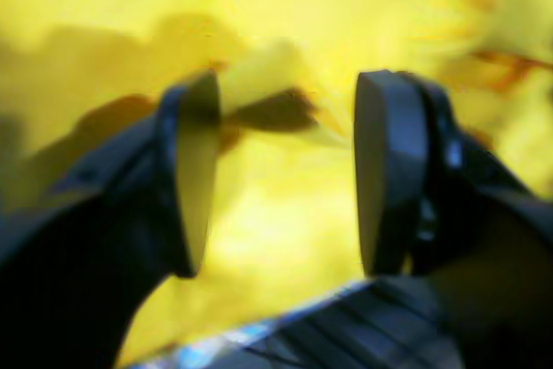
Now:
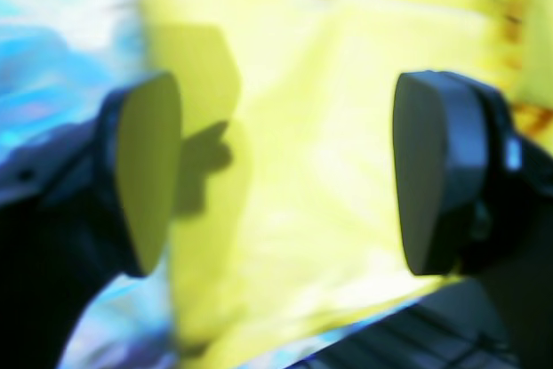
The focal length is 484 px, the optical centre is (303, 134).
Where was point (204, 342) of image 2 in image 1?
hidden
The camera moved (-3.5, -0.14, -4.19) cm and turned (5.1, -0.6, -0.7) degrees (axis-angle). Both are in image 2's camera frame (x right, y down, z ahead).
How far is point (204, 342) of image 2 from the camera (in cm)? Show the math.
Match in image 1: hidden, so can't triangulate
Depth by eye ≈ 21.8 cm
